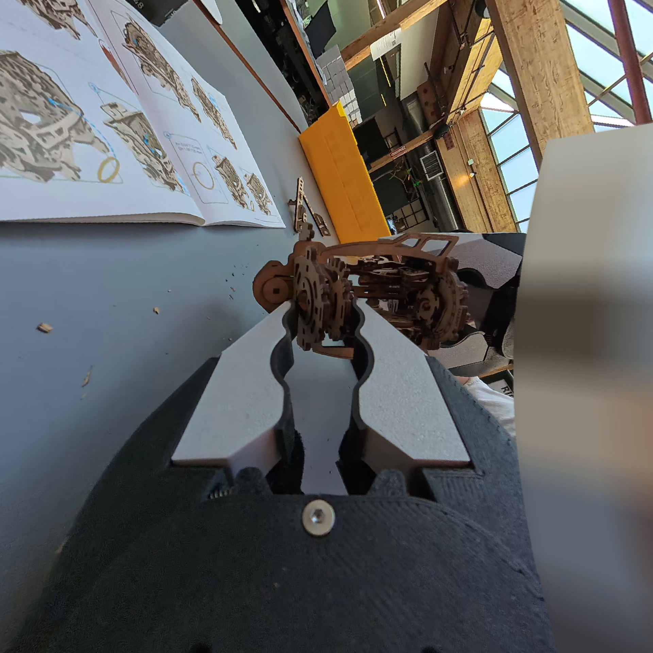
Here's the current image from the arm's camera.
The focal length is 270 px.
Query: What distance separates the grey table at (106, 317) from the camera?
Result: 10.6cm
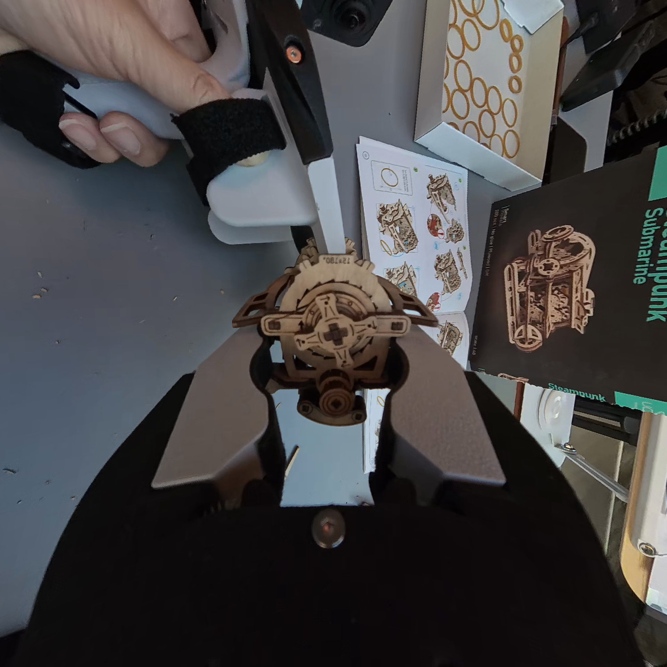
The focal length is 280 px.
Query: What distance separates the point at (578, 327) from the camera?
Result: 24.3cm
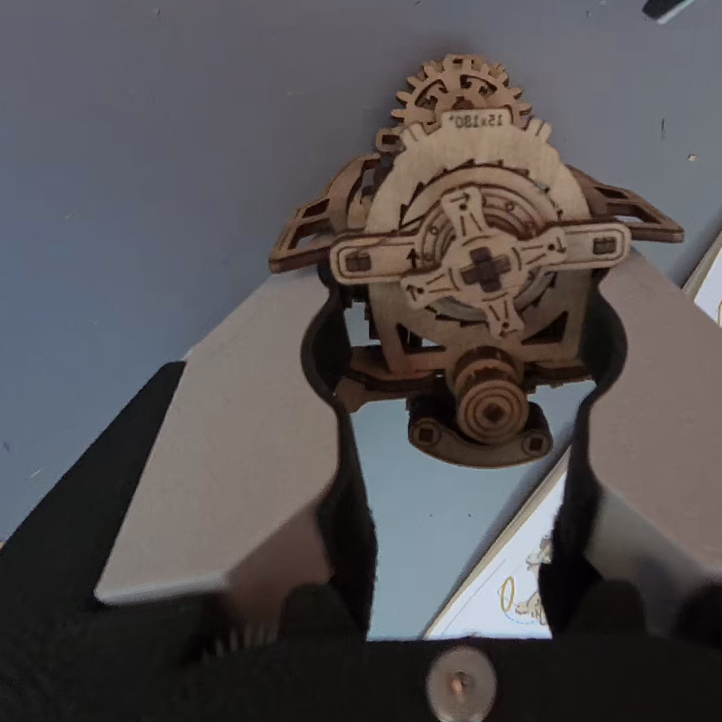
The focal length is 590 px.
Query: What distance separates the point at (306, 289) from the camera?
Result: 11.1cm
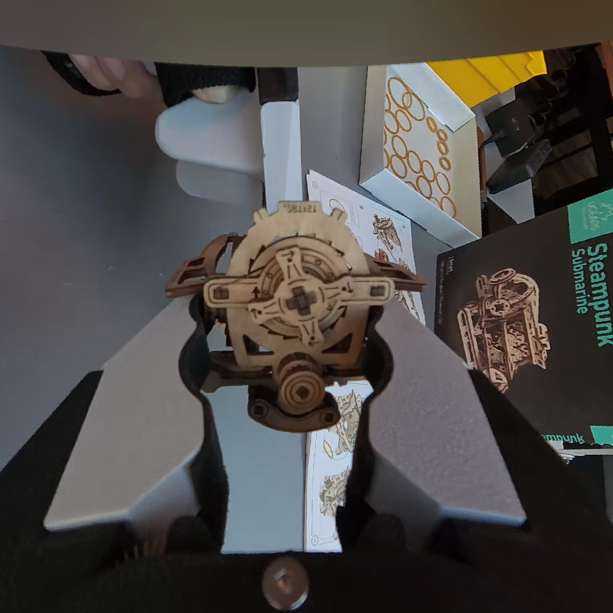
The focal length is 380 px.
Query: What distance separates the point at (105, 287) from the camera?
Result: 21.5cm
